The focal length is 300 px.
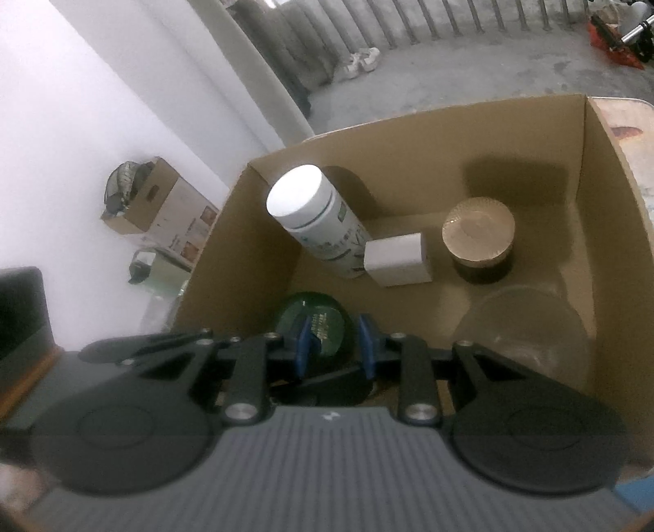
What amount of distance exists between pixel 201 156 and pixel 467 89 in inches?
46.48

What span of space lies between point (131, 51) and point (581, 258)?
1263 millimetres

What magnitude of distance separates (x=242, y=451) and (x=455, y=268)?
0.797 ft

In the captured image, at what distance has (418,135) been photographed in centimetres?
22.6

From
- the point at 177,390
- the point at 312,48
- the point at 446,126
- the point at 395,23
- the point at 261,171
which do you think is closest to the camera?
the point at 177,390

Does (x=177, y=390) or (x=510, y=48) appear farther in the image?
(x=510, y=48)

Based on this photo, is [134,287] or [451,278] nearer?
[451,278]

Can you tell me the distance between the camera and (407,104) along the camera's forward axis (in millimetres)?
1292

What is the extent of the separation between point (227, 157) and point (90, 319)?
1.140m

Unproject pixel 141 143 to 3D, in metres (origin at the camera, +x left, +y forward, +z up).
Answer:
(0.831, 1.059, 0.464)

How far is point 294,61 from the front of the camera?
1.976 m

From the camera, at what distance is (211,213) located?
4.416 ft

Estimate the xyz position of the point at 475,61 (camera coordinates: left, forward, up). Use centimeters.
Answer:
(-73.3, 123.3, 98.4)

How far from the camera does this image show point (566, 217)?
21.5 centimetres

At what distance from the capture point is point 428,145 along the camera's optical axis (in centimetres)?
23.1

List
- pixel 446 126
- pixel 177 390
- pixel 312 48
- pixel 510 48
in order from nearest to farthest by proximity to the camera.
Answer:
pixel 177 390 → pixel 446 126 → pixel 510 48 → pixel 312 48

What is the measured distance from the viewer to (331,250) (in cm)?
26.5

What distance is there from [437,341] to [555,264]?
0.396ft

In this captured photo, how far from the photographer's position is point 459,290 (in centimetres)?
24.3

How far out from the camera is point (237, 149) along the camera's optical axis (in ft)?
3.810

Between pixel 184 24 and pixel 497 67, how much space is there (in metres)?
1.378

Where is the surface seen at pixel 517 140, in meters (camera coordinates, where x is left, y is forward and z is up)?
(-0.143, 0.196, 0.087)

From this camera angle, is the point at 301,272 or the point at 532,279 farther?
the point at 301,272
